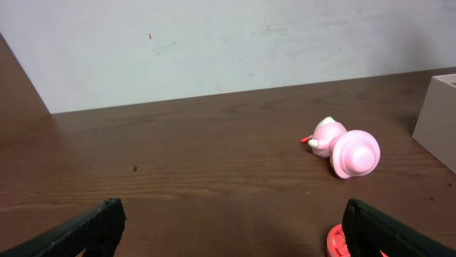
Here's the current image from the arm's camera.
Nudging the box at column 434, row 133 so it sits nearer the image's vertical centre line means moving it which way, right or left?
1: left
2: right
1: left

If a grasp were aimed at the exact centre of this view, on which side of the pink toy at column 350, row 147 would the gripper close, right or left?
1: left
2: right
1: left

